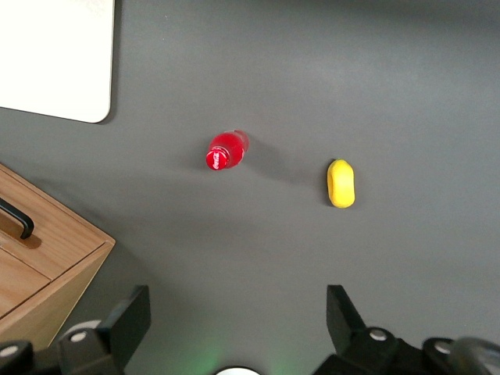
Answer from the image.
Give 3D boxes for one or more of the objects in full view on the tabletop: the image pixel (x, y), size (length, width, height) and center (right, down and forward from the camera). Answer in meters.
- red bottle: [227, 149], [0.044, 0.039, 0.183], [-0.024, -0.064, 0.454] m
- yellow toy: [340, 173], [0.078, 0.041, 0.048], [0.157, -0.008, 0.526] m

